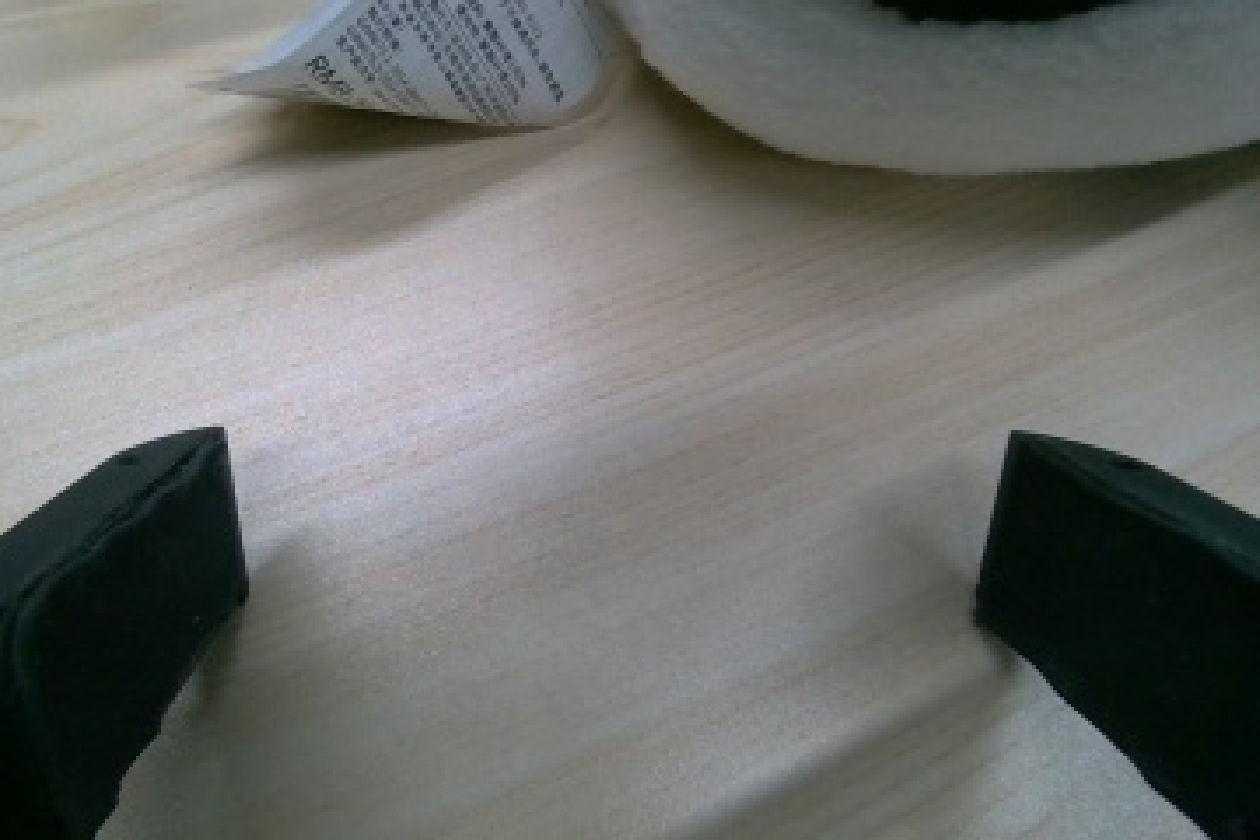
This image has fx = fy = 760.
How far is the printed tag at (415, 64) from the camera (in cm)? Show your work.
True span ≈ 5.5 cm
Edges: (250, 64), (603, 64)
Span in pixels = 603 - 250 = 353 px
Depth = focal length * true span / span in pixels = 760 * 5.5 / 353 = 11.8 cm
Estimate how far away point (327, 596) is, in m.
0.097
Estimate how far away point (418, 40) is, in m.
0.106
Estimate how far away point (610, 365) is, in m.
0.111
